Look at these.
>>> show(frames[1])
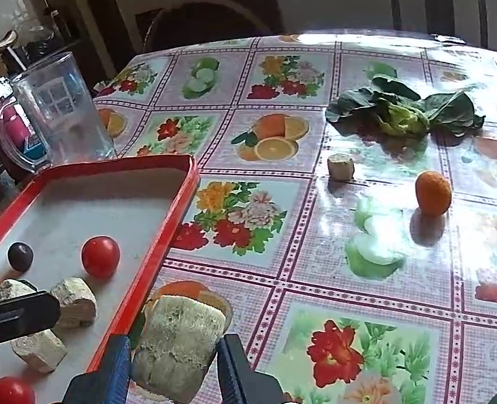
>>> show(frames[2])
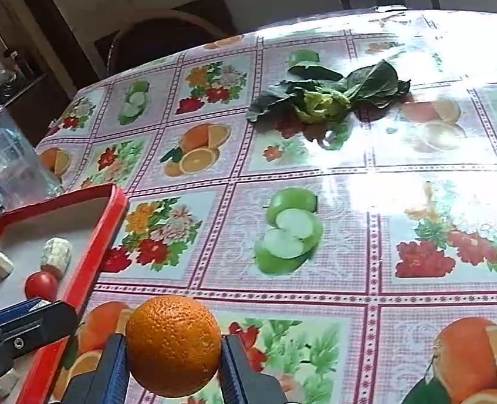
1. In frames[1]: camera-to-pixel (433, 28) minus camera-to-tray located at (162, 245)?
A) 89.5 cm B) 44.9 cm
A
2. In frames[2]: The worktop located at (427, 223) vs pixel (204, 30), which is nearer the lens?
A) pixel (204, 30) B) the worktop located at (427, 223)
B
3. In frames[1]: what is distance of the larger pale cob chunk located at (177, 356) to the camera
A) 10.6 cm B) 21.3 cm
A
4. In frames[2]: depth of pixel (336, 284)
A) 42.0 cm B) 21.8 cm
B
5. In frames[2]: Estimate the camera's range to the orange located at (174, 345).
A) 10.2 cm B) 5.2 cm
A
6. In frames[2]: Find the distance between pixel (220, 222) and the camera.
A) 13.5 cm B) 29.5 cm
B
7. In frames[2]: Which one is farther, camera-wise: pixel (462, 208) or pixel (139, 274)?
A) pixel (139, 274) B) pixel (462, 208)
A
